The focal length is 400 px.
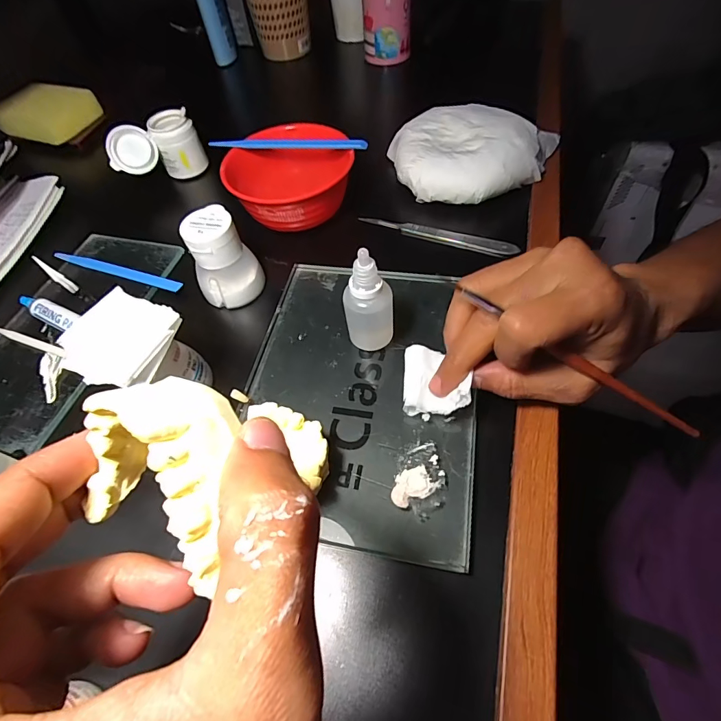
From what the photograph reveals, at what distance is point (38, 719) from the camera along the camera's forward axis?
7.3 centimetres

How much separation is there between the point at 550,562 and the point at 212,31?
0.71 metres

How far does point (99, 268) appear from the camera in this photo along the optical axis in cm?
34.9

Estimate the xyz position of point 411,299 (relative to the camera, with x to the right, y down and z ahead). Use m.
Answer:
(0.039, -0.047, 0.307)

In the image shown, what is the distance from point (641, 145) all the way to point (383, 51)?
64.8cm

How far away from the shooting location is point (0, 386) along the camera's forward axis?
290 millimetres

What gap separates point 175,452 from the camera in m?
0.10

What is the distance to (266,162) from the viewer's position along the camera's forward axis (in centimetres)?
36.9

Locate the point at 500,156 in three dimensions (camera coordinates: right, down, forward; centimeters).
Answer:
(11.8, -17.1, 33.8)

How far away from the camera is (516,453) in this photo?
236mm

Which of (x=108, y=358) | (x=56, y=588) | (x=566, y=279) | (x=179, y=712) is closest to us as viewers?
(x=179, y=712)

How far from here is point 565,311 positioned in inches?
7.35

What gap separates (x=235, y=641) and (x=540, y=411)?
220 mm

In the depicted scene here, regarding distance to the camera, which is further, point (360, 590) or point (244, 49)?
point (244, 49)

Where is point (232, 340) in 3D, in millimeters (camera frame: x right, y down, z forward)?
(-109, -17, 343)

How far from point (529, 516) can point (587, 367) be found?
3.38 inches

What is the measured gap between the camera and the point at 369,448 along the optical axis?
0.24 meters

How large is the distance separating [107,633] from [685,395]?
579 mm

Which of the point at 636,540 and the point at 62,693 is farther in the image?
the point at 636,540

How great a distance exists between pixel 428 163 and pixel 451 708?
0.37 m

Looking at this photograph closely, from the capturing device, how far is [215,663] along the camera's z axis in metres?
0.07

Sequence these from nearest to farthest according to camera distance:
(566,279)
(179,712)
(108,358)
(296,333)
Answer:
1. (179,712)
2. (566,279)
3. (108,358)
4. (296,333)

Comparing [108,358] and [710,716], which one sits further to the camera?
[710,716]
